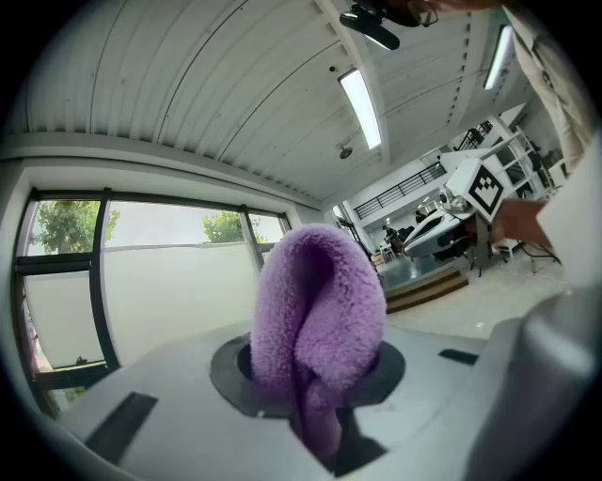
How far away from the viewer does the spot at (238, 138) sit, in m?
1.30 m
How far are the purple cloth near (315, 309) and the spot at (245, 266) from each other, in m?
1.88 m
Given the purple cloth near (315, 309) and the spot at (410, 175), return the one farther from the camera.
the spot at (410, 175)
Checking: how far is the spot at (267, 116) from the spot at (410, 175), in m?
5.92 m
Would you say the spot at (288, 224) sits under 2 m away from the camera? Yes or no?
no
